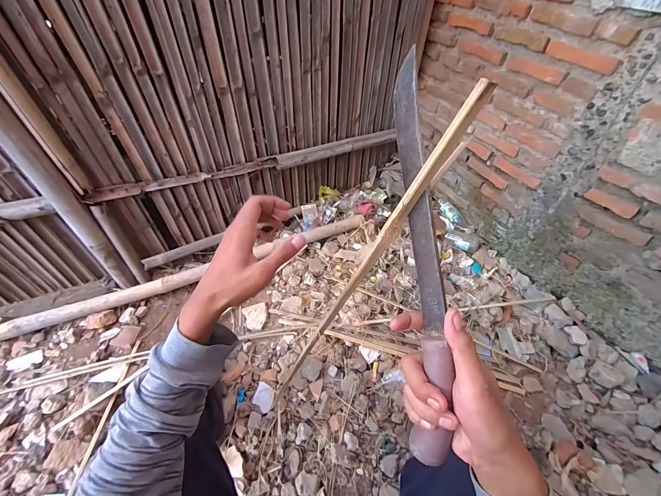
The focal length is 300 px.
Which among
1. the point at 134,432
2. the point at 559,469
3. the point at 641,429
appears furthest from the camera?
the point at 641,429

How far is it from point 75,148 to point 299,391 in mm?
1083

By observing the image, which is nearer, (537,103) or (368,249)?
(537,103)

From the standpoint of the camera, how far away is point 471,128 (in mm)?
1354

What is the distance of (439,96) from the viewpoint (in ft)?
4.798

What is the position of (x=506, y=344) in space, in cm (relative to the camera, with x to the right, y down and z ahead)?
(68.4, 37.4, 115.2)

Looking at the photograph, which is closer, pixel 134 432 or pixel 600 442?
pixel 134 432

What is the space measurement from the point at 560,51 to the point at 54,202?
1.764 m

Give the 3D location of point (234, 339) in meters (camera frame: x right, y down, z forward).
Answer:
(-0.129, 0.123, 0.399)

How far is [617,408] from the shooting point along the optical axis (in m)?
1.056

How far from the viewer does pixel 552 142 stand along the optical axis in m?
1.072

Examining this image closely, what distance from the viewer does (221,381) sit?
1025 millimetres

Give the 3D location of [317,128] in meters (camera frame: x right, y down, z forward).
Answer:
(-0.059, -0.545, 1.349)

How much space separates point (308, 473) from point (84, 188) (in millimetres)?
1161

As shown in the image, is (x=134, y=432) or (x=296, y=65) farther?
(x=296, y=65)

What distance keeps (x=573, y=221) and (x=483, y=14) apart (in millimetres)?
872

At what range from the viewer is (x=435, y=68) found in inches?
56.39

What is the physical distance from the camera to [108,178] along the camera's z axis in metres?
1.049

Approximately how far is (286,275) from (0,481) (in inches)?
42.18

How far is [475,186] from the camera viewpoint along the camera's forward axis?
4.700 feet

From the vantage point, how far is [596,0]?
84.8 centimetres

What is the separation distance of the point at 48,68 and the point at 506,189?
1.640m

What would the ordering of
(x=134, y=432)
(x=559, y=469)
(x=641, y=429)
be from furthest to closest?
(x=641, y=429) > (x=559, y=469) > (x=134, y=432)
